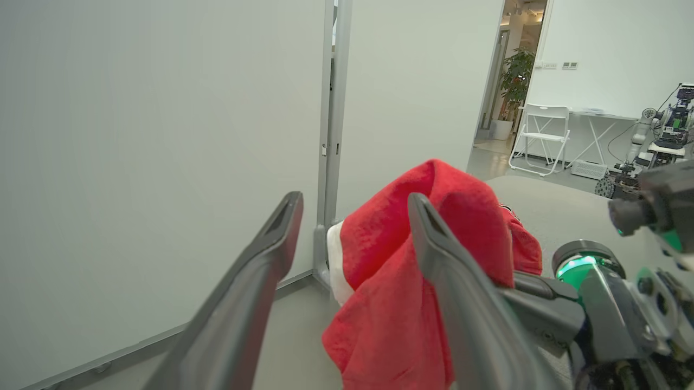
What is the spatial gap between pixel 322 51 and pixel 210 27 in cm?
27.6

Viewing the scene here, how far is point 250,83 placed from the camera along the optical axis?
1.989ft

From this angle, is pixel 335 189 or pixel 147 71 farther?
pixel 335 189

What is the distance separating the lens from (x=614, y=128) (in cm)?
266.4

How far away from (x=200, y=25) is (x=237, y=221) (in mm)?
454

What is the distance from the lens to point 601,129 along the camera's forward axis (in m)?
2.730

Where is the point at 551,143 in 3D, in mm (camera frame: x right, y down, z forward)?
(2394, -722, 3013)

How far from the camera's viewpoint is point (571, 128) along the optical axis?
2913 millimetres

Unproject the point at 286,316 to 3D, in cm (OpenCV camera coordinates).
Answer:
(-19.6, 35.8, 84.2)

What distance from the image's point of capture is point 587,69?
107.83 inches

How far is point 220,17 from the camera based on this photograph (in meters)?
0.514

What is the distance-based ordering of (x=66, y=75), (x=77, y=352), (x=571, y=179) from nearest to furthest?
(x=66, y=75) < (x=77, y=352) < (x=571, y=179)

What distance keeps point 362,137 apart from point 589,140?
329.2 cm

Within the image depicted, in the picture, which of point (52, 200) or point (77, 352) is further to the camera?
point (77, 352)

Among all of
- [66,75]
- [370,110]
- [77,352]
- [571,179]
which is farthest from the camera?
[571,179]

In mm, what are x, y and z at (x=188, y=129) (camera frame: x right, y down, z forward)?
(-342, -165, 563)

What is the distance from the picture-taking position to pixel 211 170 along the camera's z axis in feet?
2.067

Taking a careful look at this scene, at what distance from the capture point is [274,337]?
2.505 feet

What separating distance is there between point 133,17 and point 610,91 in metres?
3.952

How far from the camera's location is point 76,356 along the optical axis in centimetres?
57.0

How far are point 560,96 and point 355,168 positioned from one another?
3399 millimetres

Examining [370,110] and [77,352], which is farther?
[370,110]

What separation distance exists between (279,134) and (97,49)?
0.383m
